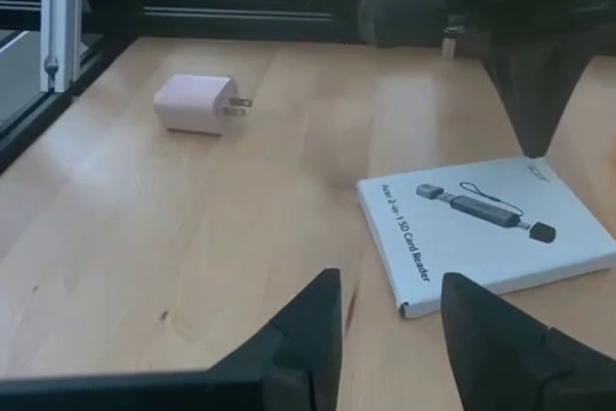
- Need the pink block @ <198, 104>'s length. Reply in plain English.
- The longest visible dimension of the pink block @ <198, 104> is 0.062 meters.
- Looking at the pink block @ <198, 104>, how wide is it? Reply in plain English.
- The pink block @ <198, 104> has a width of 0.040 meters.
